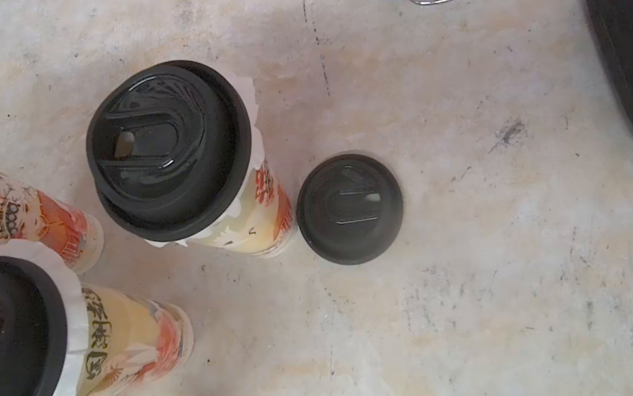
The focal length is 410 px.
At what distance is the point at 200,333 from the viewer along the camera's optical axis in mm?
359

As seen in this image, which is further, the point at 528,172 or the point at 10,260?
the point at 528,172

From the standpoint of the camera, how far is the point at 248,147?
20.6 centimetres

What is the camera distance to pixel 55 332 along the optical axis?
19.1 cm

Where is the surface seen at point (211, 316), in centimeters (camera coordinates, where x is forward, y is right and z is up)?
(36.1, -9.7, -10.0)

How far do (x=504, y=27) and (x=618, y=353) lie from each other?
0.255 m

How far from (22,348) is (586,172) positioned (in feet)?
1.285

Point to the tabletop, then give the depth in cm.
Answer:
(504, 314), 32.5 cm

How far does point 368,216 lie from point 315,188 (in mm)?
50

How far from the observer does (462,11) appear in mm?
396

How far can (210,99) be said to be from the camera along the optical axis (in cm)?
19.9

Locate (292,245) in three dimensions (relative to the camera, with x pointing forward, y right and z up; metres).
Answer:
(0.366, -0.023, -0.040)

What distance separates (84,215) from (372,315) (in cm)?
29.3

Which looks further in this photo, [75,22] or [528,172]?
[75,22]

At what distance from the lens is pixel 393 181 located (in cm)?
35.5

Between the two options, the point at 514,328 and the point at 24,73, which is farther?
the point at 24,73

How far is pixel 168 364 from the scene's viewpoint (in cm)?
32.1

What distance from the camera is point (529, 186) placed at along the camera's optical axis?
13.65 inches
